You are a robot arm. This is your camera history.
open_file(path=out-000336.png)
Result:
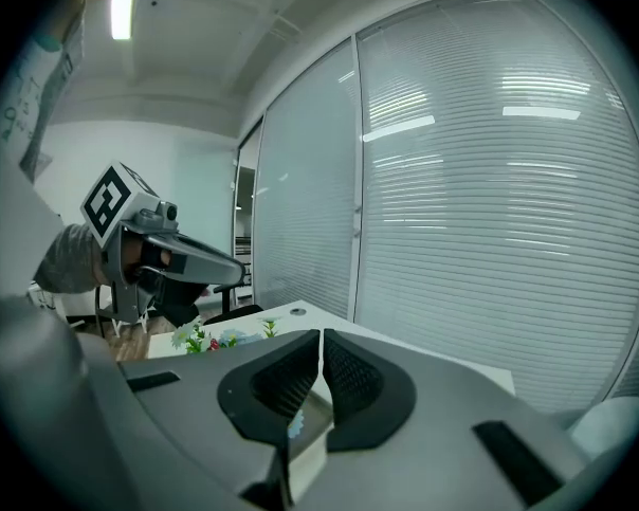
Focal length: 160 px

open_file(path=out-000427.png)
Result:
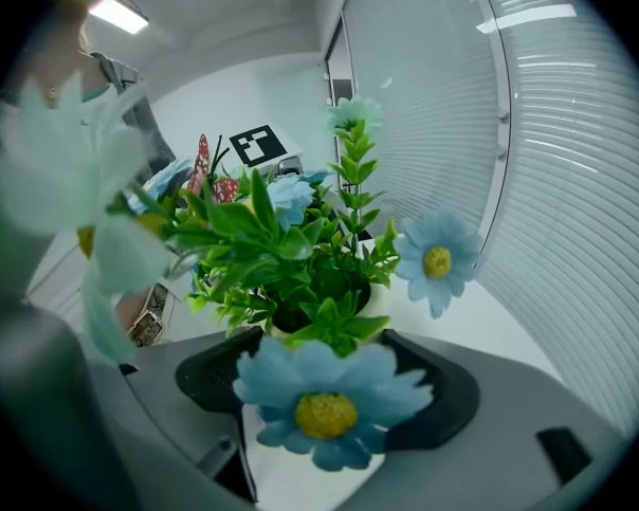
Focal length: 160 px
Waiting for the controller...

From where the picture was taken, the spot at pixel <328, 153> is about 191.1 cm away.
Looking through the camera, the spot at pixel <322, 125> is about 169.6 cm away.
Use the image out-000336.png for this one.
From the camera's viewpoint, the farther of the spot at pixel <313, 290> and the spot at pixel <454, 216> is the spot at pixel <313, 290>.
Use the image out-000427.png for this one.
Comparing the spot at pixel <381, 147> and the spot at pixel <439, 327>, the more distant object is the spot at pixel <381, 147>.
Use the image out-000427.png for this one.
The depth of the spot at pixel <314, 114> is 161.6 cm.
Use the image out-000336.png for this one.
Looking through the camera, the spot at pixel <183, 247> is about 12.9 cm away.
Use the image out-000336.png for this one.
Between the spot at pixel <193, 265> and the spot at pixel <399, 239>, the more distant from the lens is the spot at pixel <399, 239>.
